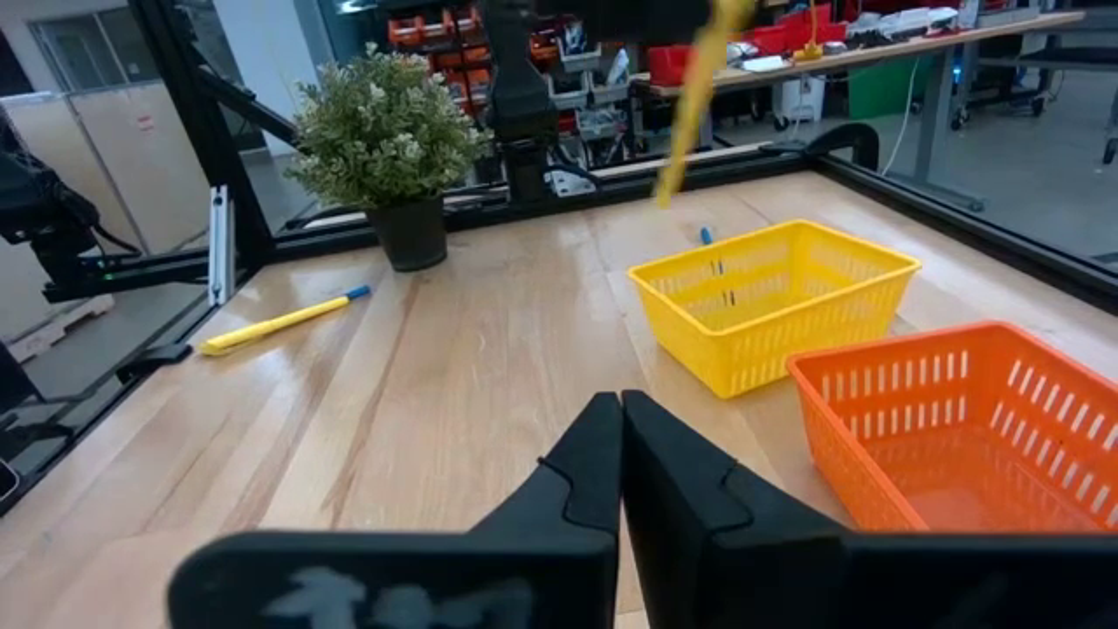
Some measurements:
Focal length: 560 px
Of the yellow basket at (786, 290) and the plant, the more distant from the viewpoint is the plant.
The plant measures 16.9 cm across.
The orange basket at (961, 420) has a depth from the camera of 28.6 cm.
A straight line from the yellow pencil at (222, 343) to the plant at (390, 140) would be 24.0 cm long.
